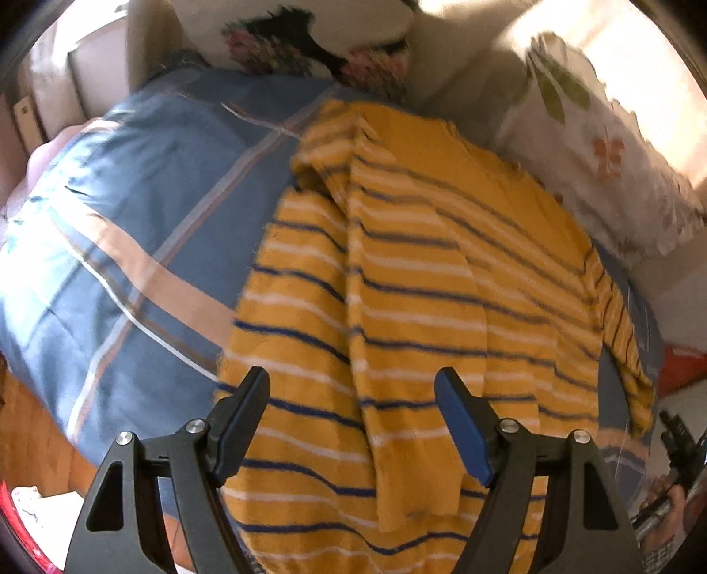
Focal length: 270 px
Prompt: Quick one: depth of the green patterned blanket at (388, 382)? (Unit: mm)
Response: I can't tell, because I don't see any green patterned blanket.

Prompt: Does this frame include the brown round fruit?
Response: no

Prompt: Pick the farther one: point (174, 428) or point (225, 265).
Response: point (225, 265)

